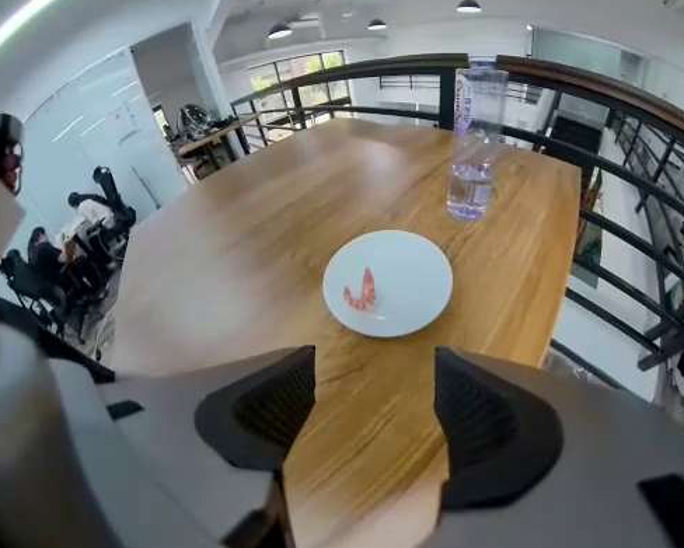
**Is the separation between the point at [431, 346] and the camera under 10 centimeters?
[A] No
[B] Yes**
A

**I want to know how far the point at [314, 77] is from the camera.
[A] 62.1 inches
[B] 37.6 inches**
B

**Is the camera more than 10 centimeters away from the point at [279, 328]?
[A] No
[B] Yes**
B

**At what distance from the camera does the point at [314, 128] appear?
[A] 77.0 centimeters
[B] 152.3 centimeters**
A

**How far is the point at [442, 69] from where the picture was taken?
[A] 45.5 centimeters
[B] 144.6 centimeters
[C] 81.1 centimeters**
A

